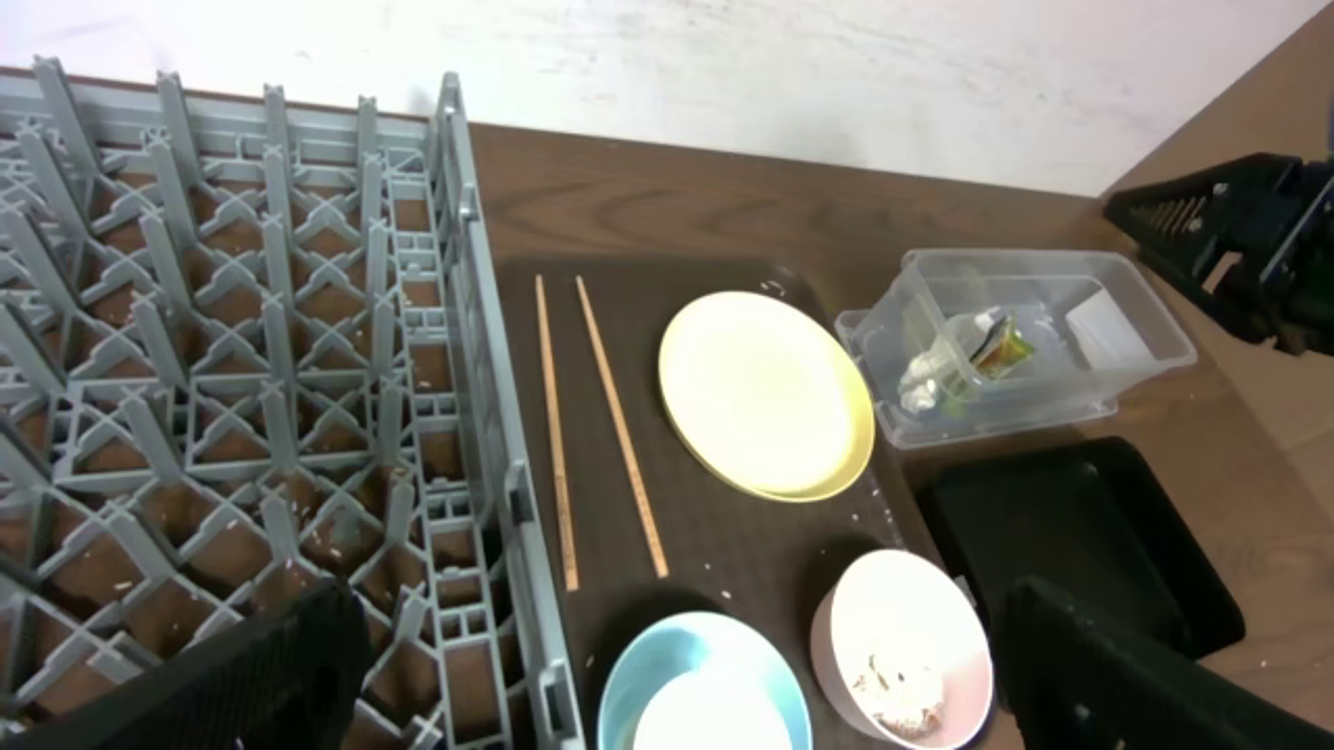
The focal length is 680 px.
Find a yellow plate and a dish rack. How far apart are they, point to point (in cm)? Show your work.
Yellow plate: pixel (766, 396), depth ≈ 54.0 cm
Dish rack: pixel (261, 430), depth ≈ 37.8 cm
Gap across the image ≈ 30.6 cm
Depth gap = 54.0 − 37.8 = 16.2 cm
Total distance = √(gap across the image² + depth gap²) = √(30.6² + 16.2²) = 34.6 cm
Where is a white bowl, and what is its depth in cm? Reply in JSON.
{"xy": [897, 603], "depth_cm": 46.0}
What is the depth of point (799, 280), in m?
0.630
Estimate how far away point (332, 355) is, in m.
0.416
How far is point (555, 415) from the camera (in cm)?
45.8
